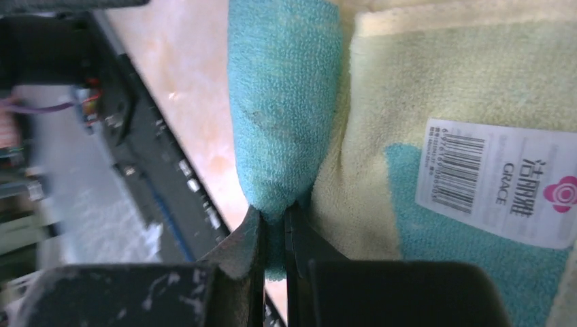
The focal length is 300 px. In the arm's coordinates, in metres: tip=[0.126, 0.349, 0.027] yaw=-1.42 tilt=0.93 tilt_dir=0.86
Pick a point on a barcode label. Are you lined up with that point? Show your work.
Barcode label: pixel (461, 149)
Going straight down, the gripper lands at: (280, 206)
Gap right in the picture ~ 0.077 m
Gap up in the picture ~ 0.037 m
Picture right, in the arm's axes = (cos(yaw), sin(yaw)) = (cos(-1.42), sin(-1.42)) = (0.150, -0.989)
Picture up, in the arm's axes = (-sin(yaw), cos(yaw)) = (0.989, 0.150)
Move = gap right * picture right + gap up * picture up = 0.077 * (0.150, -0.989) + 0.037 * (0.989, 0.150) = (0.048, -0.071) m
New position = tip + move = (0.126, 0.349) + (0.048, -0.071) = (0.174, 0.278) m
Distance to move = sqrt(0.048**2 + (-0.071)**2) = 0.086 m
Lined up (within 0.02 m)? 0.086 >= 0.02, so no
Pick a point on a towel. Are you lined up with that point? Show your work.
Towel: pixel (283, 30)
Going straight down, the gripper lands at: (280, 206)
Gap right in the picture ~ 0.024 m
Gap up in the picture ~ 0.074 m
Picture right, in the arm's axes = (cos(yaw), sin(yaw)) = (cos(-1.42), sin(-1.42)) = (0.150, -0.989)
Picture up, in the arm's axes = (-sin(yaw), cos(yaw)) = (0.989, 0.150)
Move = gap right * picture right + gap up * picture up = 0.024 * (0.150, -0.989) + 0.074 * (0.989, 0.150) = (0.077, -0.013) m
New position = tip + move = (0.126, 0.349) + (0.077, -0.013) = (0.203, 0.336) m
Distance to move = sqrt(0.077**2 + (-0.013)**2) = 0.078 m
Lined up (within 0.02 m)? 0.078 >= 0.02, so no
